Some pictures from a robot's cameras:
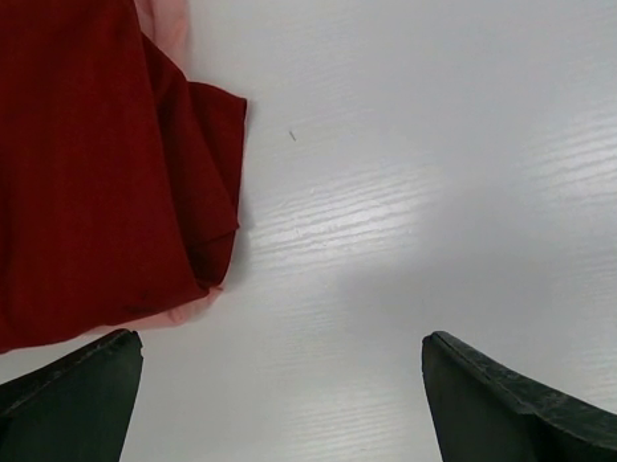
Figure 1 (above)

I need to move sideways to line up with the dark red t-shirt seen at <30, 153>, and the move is 14cm to the left.
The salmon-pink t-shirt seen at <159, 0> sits 25cm from the gripper's fingertips.
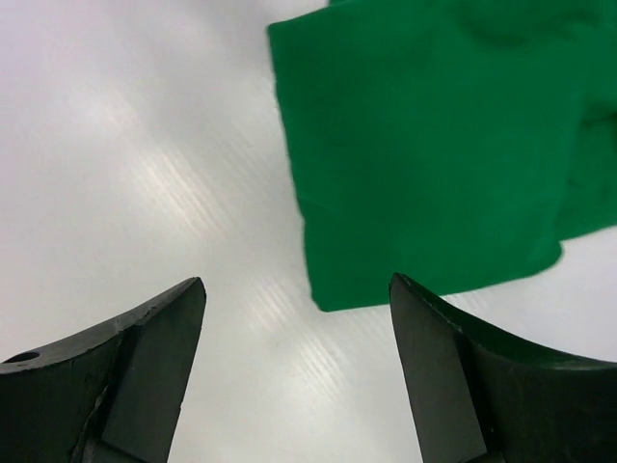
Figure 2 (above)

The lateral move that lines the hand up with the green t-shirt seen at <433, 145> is 8cm to the right.
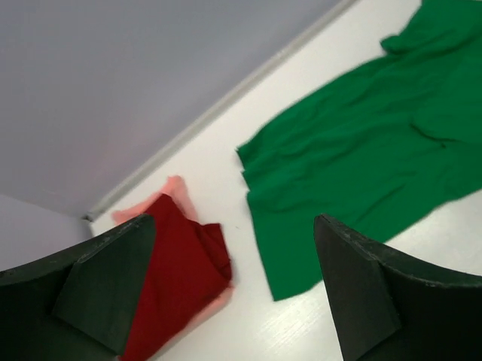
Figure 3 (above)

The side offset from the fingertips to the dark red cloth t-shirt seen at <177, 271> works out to 11cm to the left.
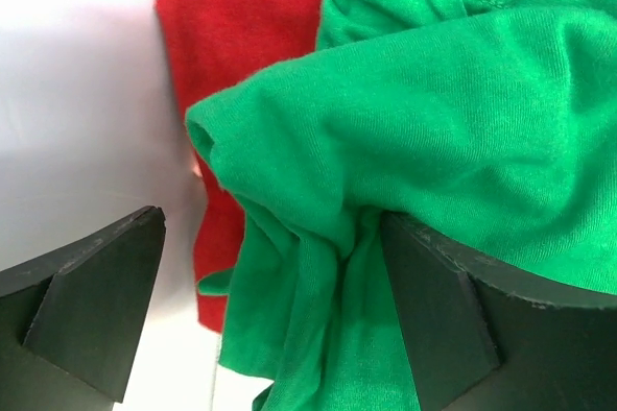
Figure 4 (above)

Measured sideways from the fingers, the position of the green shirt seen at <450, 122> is 5cm to the right.
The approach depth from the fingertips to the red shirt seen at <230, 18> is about 8cm.
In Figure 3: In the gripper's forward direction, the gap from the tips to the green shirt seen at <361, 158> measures 28cm.
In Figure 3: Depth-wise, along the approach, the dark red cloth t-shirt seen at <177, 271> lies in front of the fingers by 12cm.
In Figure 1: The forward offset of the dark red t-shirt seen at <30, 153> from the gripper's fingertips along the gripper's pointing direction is 16cm.
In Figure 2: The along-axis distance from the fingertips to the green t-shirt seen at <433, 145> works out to 11cm.
